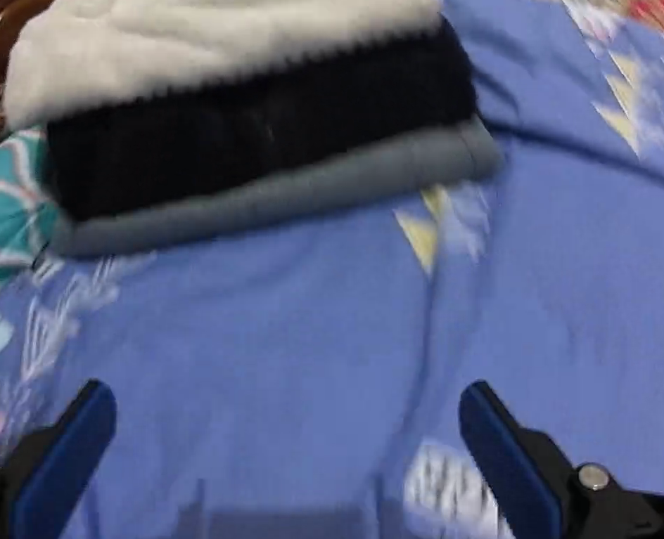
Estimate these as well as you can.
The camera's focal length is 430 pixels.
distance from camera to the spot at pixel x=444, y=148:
39.4 cm
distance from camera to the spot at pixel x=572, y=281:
32.0 cm
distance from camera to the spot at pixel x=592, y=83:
41.5 cm
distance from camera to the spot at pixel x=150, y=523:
23.1 cm
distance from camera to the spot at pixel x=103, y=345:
33.8 cm
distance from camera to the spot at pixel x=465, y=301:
31.3 cm
